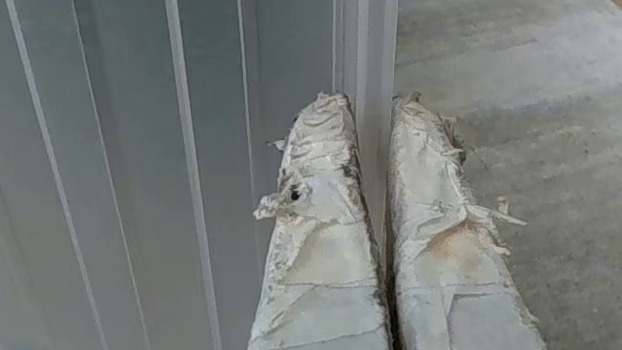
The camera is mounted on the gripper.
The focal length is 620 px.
Which one is farther, camera-wise: the spot at pixel (x=419, y=70) or the spot at pixel (x=563, y=298)?
The spot at pixel (x=419, y=70).

Give the depth of the spot at pixel (x=500, y=27) relative to the camera. Use cm.
Depth: 117.4 cm.

Please report the distance between the lens and the spot at pixel (x=478, y=20). Use cm.
Depth: 119.3 cm.

